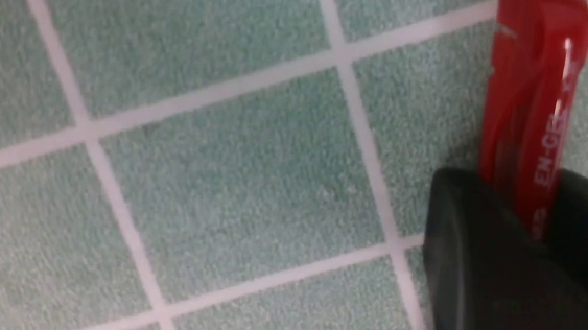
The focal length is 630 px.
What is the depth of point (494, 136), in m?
0.111
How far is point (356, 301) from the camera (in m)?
0.126
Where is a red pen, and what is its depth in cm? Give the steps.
Location: (543, 33)
Edges: (492, 73), (575, 83)
Apparent span = sqrt((575 - 492)^2 + (83 - 73)^2) = 84 px
Physical span ≈ 1.4 cm
Depth = focal length * physical span / apparent span = 630 * 1.4 / 84 = 10.5 cm
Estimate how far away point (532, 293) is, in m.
0.072
